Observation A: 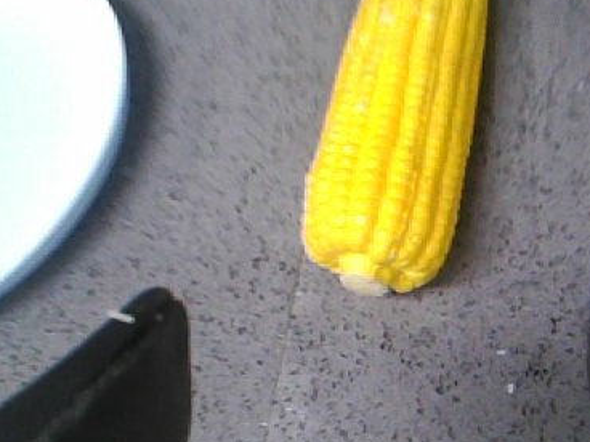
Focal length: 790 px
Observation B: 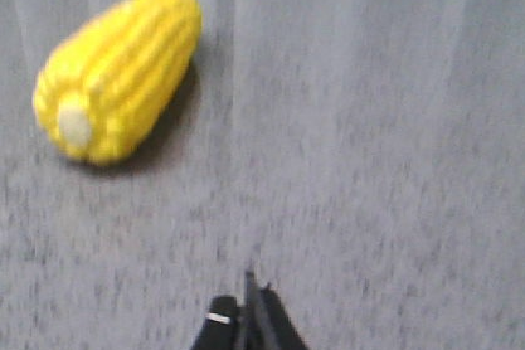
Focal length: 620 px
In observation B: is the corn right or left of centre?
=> left
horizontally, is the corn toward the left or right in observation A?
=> right
